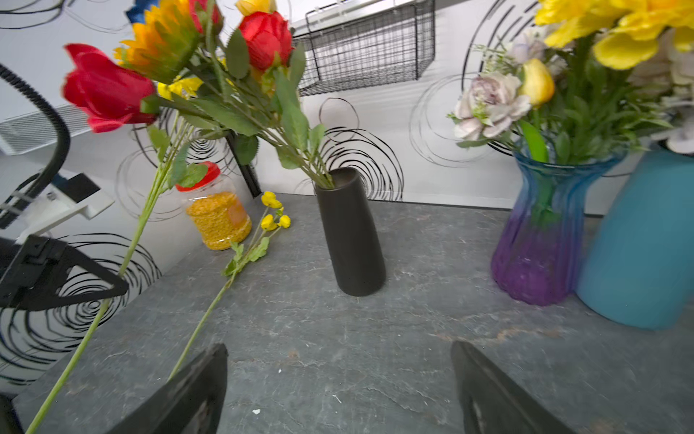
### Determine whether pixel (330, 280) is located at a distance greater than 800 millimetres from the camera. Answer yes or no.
no

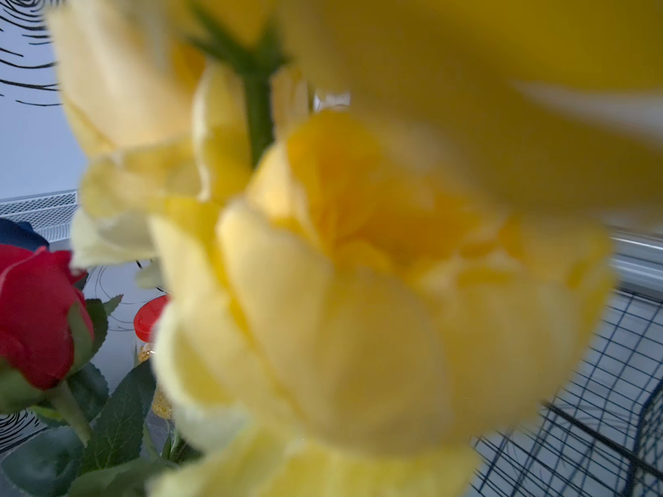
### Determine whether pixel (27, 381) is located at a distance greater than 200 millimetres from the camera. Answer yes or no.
no

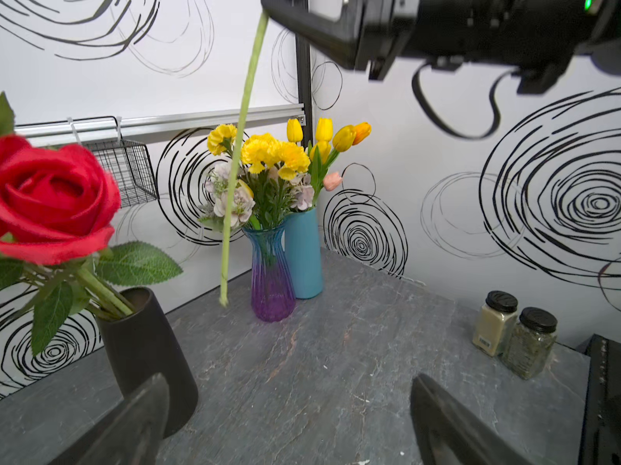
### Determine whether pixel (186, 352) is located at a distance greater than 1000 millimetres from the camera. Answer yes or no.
no

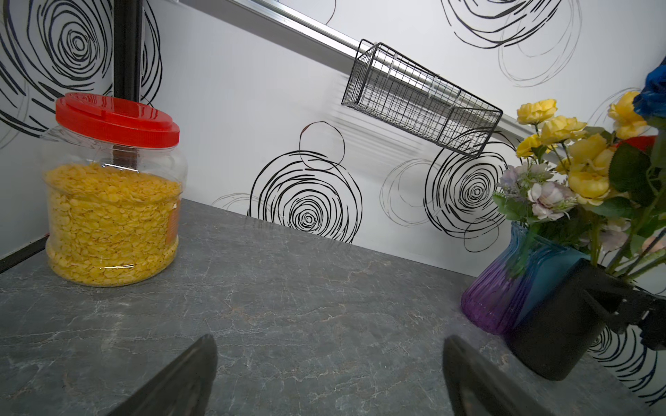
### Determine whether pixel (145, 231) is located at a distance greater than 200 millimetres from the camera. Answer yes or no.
yes

